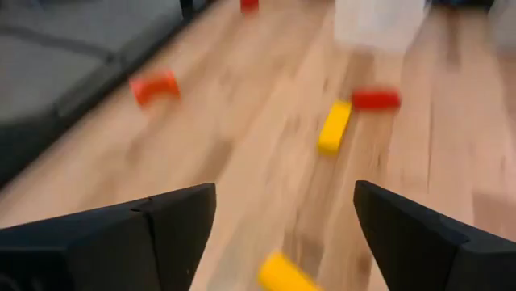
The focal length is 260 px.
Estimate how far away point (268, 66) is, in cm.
43.5
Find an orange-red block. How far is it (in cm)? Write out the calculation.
Location: (147, 87)
Edges: (134, 93), (176, 83)
Size in pixels = √((176 - 134)² + (93 - 83)²) = 43 px
Actual size ≈ 6.1 cm
Distance = focal length · actual size / size in pixels = 260 · 6.1 / 43 = 36.9 cm
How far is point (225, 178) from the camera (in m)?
0.308
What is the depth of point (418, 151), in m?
0.320
